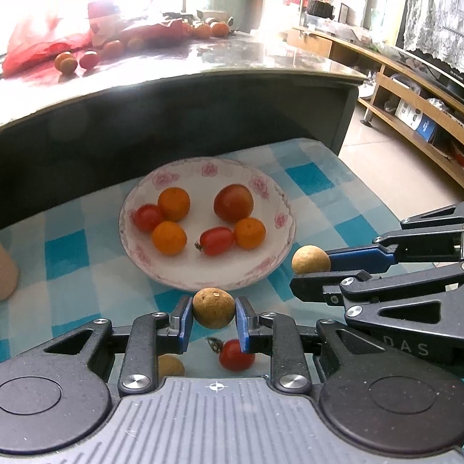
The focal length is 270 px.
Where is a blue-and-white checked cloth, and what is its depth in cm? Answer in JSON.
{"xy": [79, 276], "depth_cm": 25.2}
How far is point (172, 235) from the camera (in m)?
0.250
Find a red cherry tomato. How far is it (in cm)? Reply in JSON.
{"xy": [233, 359], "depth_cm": 19.3}
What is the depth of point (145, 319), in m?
0.104
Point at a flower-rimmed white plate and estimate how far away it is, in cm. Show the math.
Pixel: (190, 271)
Endpoints: (119, 227), (294, 220)
Size in the image = √((294 − 119)² + (227 − 220)²) = 175 px
True size ≈ 17.8 cm
Depth = focal length × true size / size in the image = 270 × 17.8 / 175 = 27.5 cm
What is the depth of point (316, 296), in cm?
14.7
